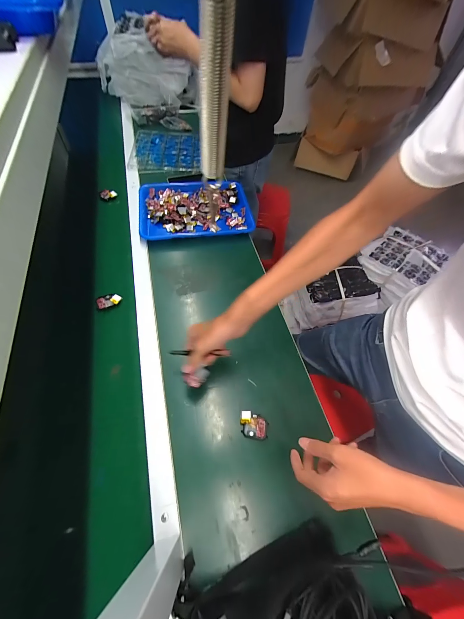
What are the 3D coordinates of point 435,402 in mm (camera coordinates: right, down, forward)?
(273, 124, 338)

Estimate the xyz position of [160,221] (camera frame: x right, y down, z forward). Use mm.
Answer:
(-211, -258, 740)

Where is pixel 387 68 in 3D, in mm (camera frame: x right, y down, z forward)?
(922, -1424, 1489)

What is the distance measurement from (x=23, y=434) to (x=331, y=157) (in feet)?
8.15

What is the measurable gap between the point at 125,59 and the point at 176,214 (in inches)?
32.13

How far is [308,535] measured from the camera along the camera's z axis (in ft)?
1.27

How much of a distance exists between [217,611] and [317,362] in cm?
48.6

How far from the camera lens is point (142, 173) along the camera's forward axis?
880 millimetres

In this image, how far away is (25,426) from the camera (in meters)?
0.61

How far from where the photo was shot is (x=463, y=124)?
0.725 ft

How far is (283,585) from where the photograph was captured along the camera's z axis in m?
0.34

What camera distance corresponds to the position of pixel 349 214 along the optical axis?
13.95 inches

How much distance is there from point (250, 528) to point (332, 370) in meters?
0.37

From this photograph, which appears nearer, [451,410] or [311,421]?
[451,410]

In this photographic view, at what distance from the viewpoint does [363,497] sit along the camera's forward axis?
30.0cm

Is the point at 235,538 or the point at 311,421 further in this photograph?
the point at 311,421

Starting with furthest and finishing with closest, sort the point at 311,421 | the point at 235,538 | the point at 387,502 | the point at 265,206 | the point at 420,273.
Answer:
the point at 265,206, the point at 420,273, the point at 311,421, the point at 235,538, the point at 387,502

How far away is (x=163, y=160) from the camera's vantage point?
0.93 m

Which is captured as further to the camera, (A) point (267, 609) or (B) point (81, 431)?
(B) point (81, 431)

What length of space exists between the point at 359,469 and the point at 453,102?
396mm

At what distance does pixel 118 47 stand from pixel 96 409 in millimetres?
1330

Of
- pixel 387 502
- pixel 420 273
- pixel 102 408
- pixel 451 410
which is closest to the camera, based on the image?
pixel 387 502

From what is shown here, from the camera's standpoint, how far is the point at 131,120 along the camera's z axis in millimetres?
1028
